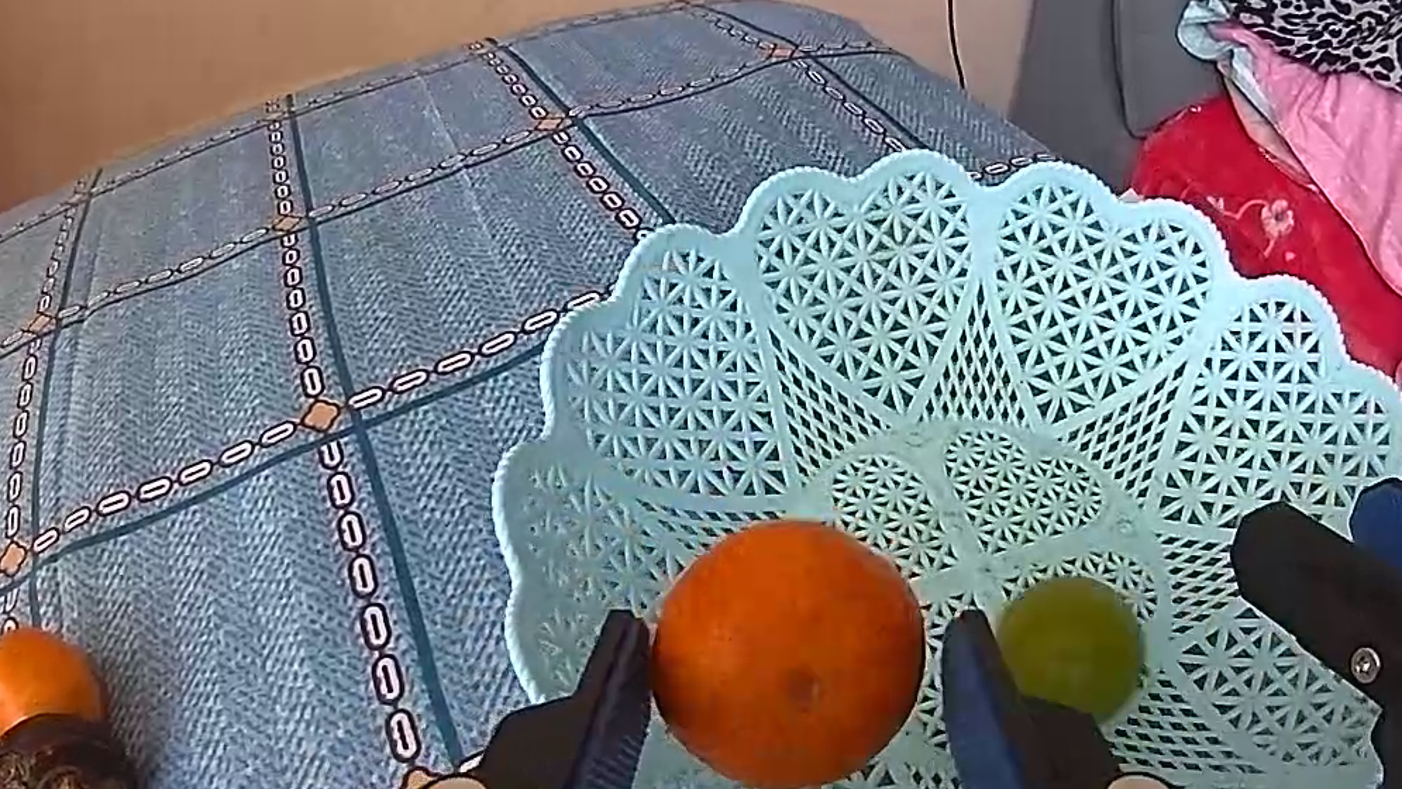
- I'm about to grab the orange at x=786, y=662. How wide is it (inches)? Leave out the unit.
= 1.4
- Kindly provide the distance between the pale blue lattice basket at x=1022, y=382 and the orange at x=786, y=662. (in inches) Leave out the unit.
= 6.7
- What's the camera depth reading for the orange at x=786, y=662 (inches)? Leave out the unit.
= 4.1
